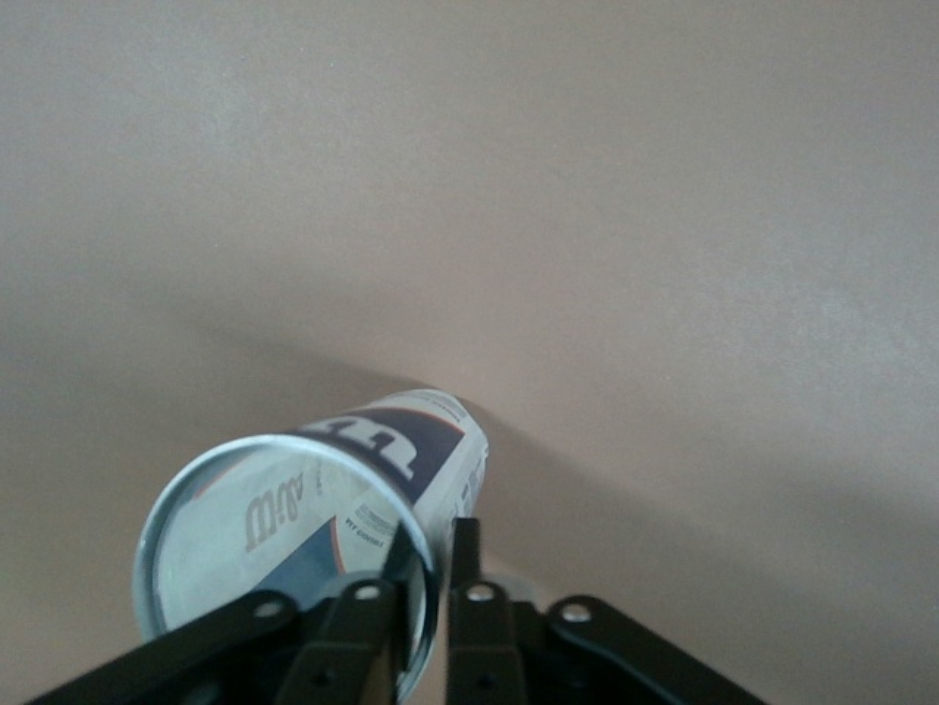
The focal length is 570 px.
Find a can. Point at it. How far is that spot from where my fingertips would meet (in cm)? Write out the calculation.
Where the fingertips would meet: pixel (438, 574), depth: about 16.4 cm
Can: pixel (298, 510), depth: about 20.9 cm
Forward = object depth - fingertip depth = 20.9 - 16.4 = 4.5 cm
Right of the fingertips: about -5.4 cm
Down from the fingertips: about -0.6 cm
Total distance = sqrt(forward^2 + right^2 + down^2) = sqrt(4.5^2 + (-5.4)^2 + (-0.6)^2) = 7.1 cm
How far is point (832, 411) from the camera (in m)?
0.314
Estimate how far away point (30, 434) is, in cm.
37.3
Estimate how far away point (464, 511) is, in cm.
19.7
